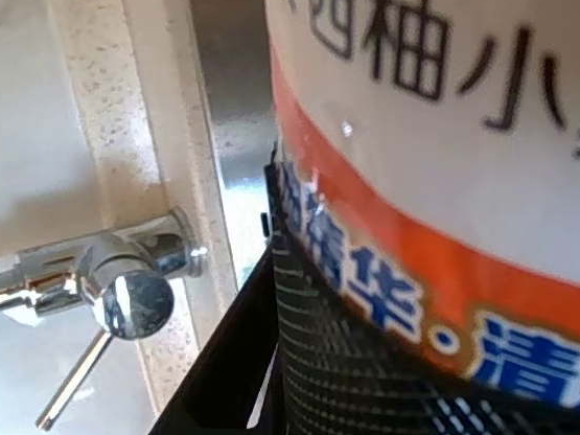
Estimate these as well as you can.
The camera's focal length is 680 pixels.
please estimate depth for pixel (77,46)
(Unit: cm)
50.0 centimetres
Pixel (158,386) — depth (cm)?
58.5 centimetres
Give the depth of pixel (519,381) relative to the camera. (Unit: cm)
5.4 centimetres
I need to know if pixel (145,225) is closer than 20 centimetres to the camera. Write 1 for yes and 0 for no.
0
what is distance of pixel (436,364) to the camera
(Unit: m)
0.058 metres
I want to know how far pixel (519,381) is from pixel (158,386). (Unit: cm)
56.0 centimetres
